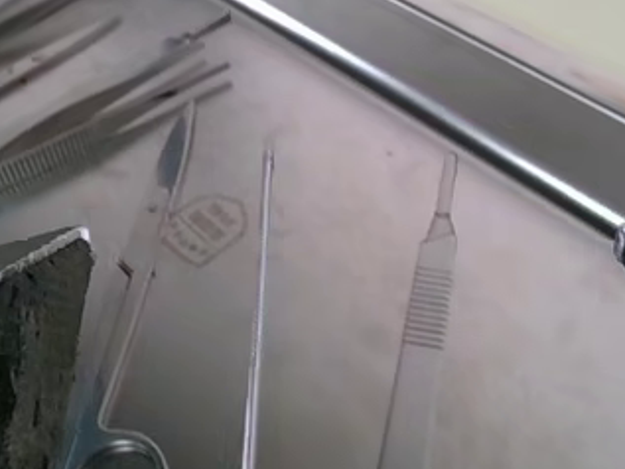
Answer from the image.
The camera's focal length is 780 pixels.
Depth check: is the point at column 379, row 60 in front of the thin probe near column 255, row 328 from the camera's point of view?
Nope.

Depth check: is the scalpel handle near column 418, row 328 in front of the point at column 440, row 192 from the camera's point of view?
Yep.

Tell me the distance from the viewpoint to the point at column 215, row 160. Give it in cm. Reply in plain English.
The distance between the lens and the point at column 215, row 160 is 22.0 cm.

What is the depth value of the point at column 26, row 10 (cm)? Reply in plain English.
Looking through the camera, the point at column 26, row 10 is about 26.9 cm away.

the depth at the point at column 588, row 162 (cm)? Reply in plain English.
In this image, the depth of the point at column 588, row 162 is roughly 20.5 cm.

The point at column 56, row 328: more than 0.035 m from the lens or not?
Yep.

